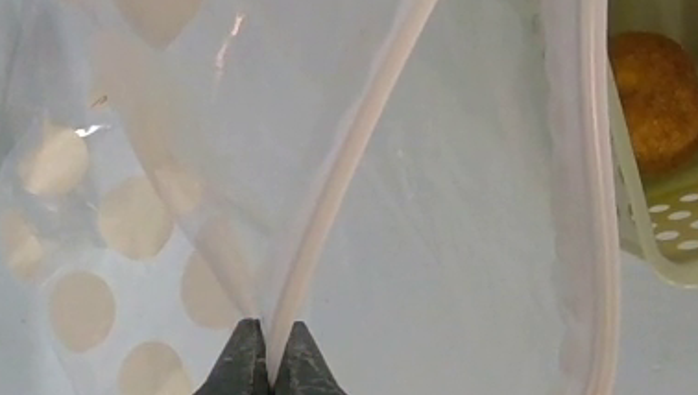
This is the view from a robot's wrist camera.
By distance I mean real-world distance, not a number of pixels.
[INFO] distance the spot at pixel (442,187) to the spot at pixel (475,10): 76mm
[INFO] measured depth of the spot at pixel (569,167): 357mm
[INFO] depth reading for the spot at pixel (100,148): 327mm
[INFO] the spot at pixel (475,10) to the spot at pixel (619,185) depth separation: 60mm
[INFO] distance camera to the spot at pixel (508,242): 360mm
[INFO] camera depth of the spot at pixel (43,314): 333mm
